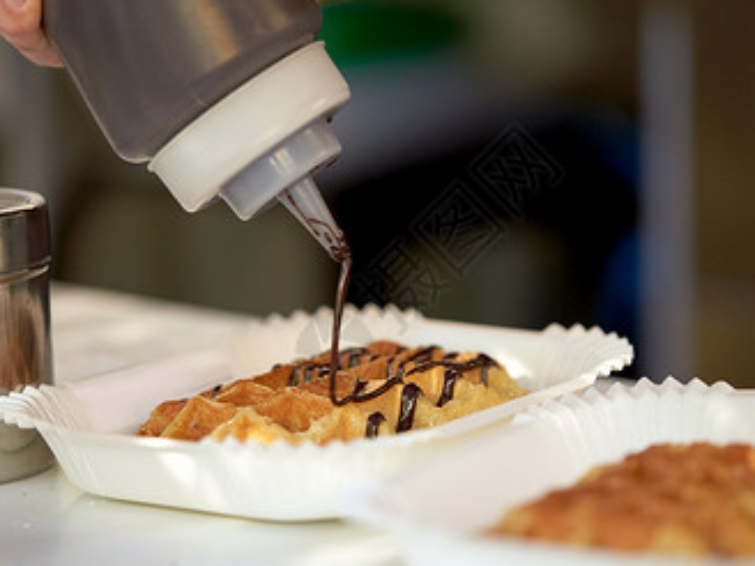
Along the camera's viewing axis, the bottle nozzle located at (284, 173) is 634 millimeters out.
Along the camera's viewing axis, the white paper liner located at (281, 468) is 612 millimeters out.
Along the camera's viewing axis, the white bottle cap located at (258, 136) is 623 millimeters out.
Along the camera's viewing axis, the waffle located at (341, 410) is 661 millimeters out.
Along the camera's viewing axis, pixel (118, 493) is 654 millimeters out.
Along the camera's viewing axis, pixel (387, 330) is 809 millimeters out.
